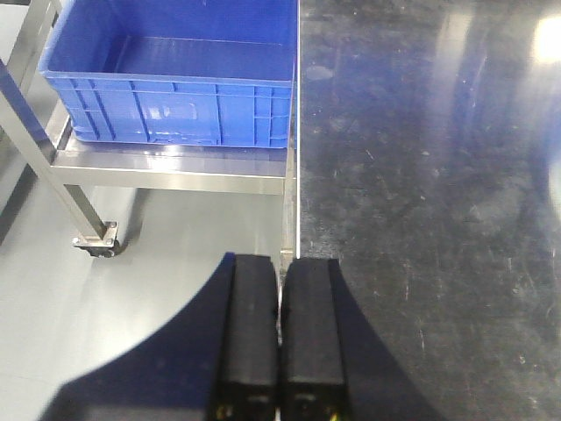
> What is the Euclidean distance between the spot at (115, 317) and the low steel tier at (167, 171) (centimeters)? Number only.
46.2
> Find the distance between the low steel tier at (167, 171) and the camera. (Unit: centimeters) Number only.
79.2
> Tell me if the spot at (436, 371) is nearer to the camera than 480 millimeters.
Yes
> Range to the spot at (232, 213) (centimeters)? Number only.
122.2
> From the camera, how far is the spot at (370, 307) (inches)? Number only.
9.7
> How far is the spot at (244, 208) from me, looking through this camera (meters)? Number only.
1.232
